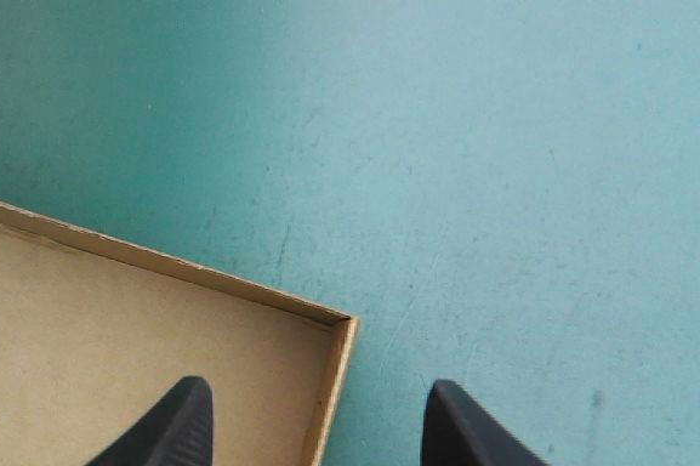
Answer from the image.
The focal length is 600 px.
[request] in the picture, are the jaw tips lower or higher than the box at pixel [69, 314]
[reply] Lower
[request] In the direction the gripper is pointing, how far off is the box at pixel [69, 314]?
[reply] 219 mm
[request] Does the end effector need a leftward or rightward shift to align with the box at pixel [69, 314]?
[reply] Left
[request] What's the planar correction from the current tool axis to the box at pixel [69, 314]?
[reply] 144 mm left, 81 mm down
